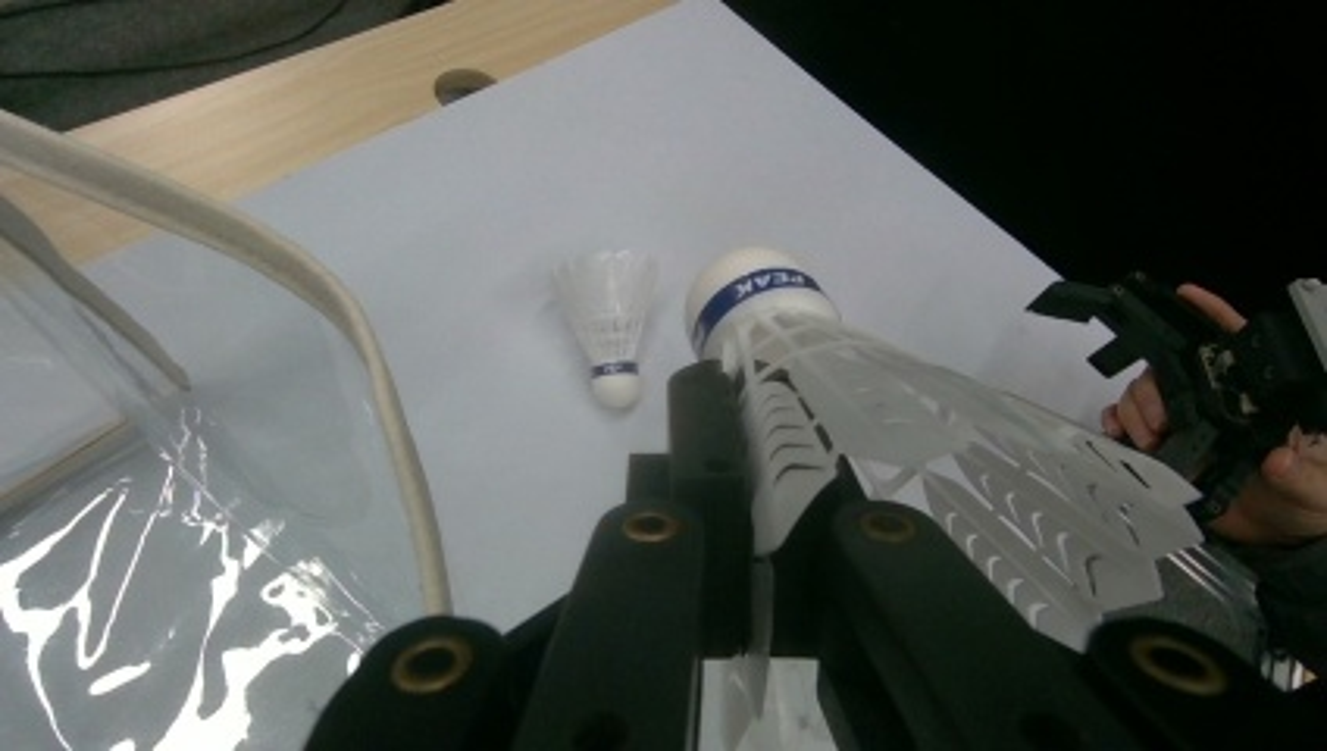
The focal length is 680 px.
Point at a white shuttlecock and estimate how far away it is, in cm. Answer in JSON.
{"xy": [605, 280], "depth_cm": 35.9}
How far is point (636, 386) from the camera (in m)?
0.366
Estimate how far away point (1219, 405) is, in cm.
34.7
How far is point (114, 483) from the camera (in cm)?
29.1
